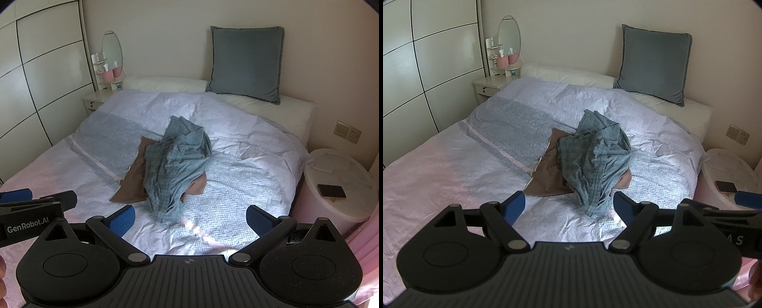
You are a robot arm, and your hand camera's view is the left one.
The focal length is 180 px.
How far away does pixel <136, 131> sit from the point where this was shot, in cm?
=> Its depth is about 87.9 centimetres.
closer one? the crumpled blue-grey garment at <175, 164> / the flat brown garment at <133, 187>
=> The crumpled blue-grey garment is the nearer one.
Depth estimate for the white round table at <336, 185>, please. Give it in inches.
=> Roughly 22.8 inches.
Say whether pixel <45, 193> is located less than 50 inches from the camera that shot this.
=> yep
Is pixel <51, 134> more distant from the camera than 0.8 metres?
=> yep
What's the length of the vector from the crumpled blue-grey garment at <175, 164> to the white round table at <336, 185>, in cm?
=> My estimate is 71.5 centimetres.
